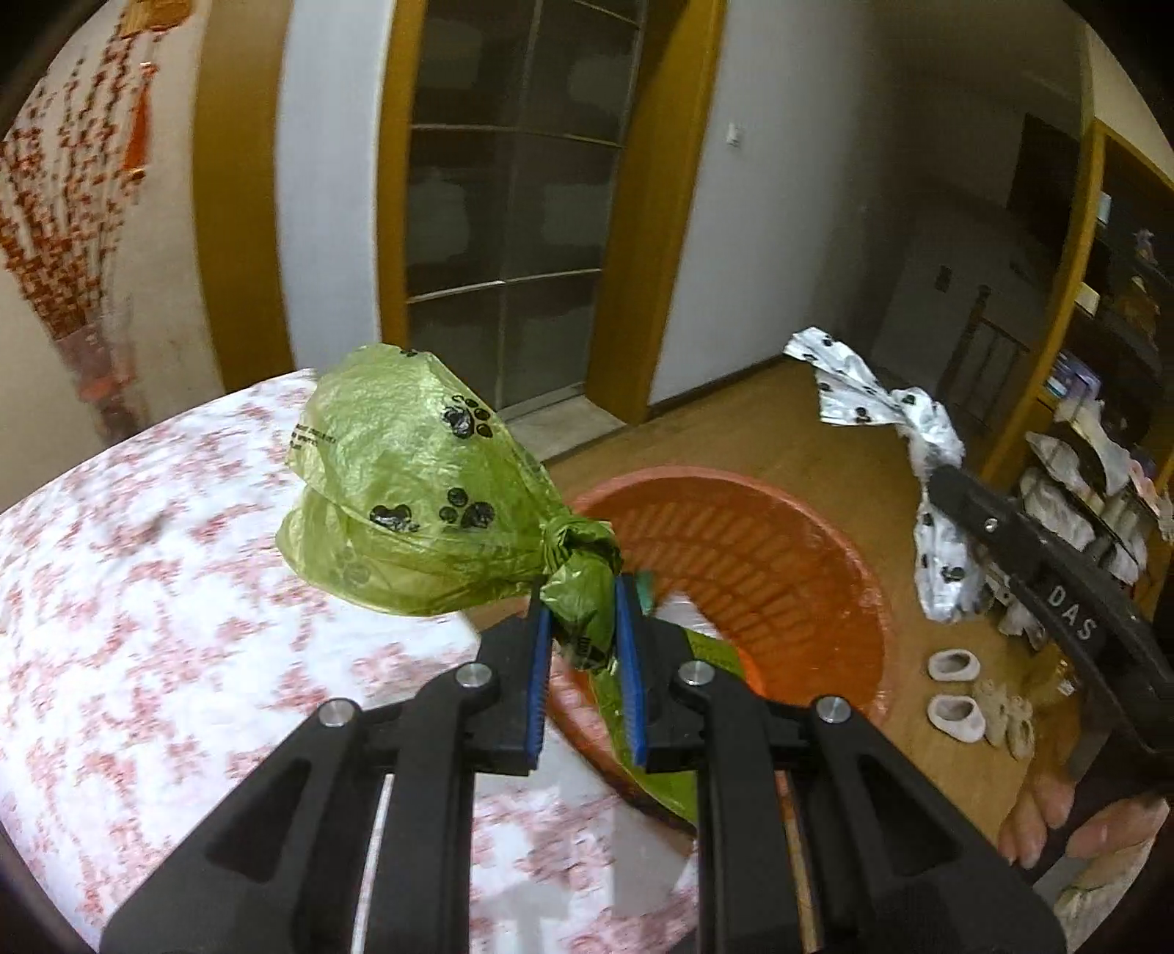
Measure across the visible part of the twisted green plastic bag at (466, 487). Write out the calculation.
True size ≈ 6.2 cm
Endpoints: (431, 615), (489, 408)
Size in pixels = √((489 − 431)² + (615 − 408)²) = 215 px
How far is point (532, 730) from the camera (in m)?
0.065
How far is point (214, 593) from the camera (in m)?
0.214
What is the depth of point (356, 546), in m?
0.113
